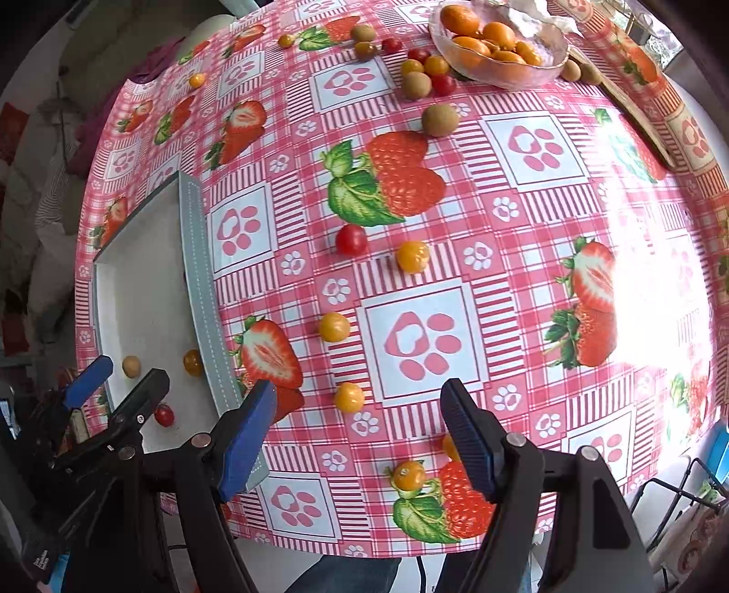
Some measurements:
(1) Is pixel (480, 167) in excess of 0.072 meters from the lens?
Options: No | Yes
Solution: Yes
(2) Tell me which of pixel (322, 96) and the red tomato at (351, 240) is more distant from the lens.
Options: pixel (322, 96) | the red tomato at (351, 240)
Solution: pixel (322, 96)
(3) Can you tell how far pixel (272, 155) is from the camera?
Options: 0.113 meters | 0.217 meters
Solution: 0.217 meters
(4) I'd like the distance from the camera to pixel (391, 519).
Options: 0.294 meters | 0.174 meters
Solution: 0.174 meters
(5) For this image, determine the depth of pixel (456, 522).
Options: 0.085 meters | 0.045 meters | 0.024 meters | 0.159 meters
Solution: 0.159 meters
(6) Pixel (224, 150) closer than pixel (443, 224)?
Options: Yes | No
Solution: No
(7) How far is the red tomato at (351, 240) away from pixel (272, 155)?
Options: 0.228 meters | 0.127 meters
Solution: 0.127 meters
